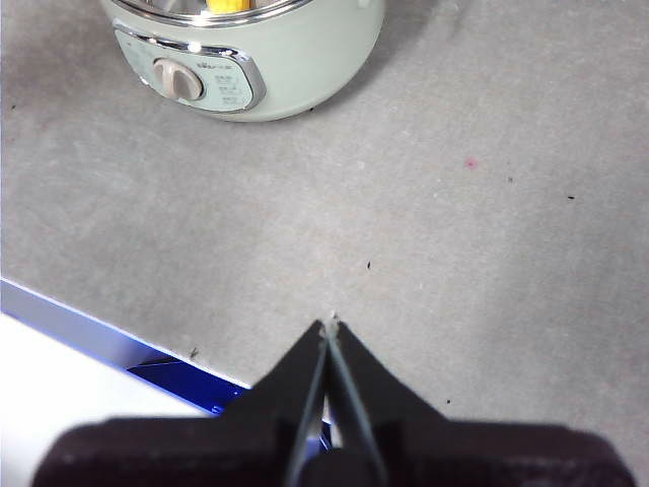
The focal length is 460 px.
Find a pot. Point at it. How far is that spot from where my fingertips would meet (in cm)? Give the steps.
Where the fingertips would meet: at (336, 351), depth ≈ 12.3 cm
Pot: at (303, 60), depth ≈ 36.1 cm
Forward = object depth − fingertip depth = 36.1 − 12.3 = 23.8 cm
Right of the fingertips ≈ -2.4 cm
Down from the fingertips ≈ -17.3 cm
Distance = √(forward² + right² + down²) = √(23.8² + (-2.4)² + (-17.3)²) = 29.5 cm
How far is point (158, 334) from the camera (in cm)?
38.4
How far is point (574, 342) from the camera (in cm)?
36.5
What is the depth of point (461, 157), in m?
0.42
